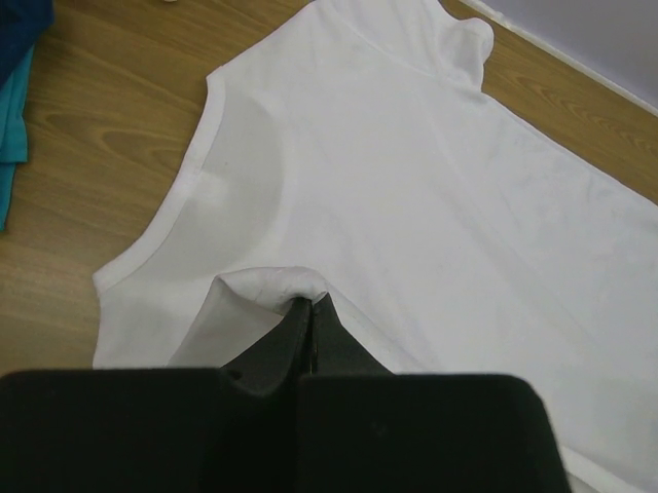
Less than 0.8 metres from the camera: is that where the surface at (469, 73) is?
Yes
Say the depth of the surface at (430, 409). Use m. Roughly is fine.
0.03
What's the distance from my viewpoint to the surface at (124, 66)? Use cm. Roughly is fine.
30
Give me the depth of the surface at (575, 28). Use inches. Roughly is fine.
19
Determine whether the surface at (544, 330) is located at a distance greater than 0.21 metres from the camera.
Yes
